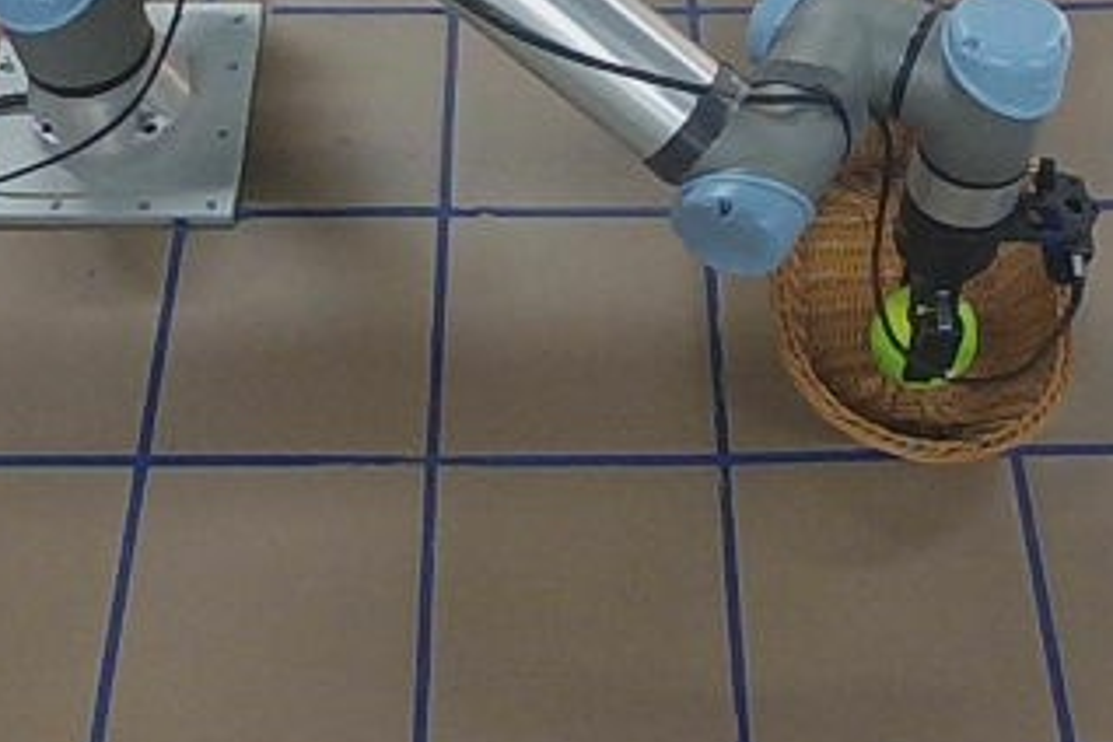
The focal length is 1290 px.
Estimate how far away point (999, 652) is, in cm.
98.2
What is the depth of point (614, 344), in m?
1.116
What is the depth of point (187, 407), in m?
1.089
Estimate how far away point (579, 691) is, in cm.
97.5
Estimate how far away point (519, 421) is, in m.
1.085
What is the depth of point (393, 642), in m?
0.990
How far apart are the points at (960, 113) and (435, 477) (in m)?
0.512
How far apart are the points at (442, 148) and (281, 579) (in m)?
0.426
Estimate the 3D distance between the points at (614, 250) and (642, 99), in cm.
42.3
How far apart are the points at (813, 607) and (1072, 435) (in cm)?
26.6
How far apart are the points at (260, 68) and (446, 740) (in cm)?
66.0
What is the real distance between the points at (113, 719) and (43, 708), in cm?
5.4
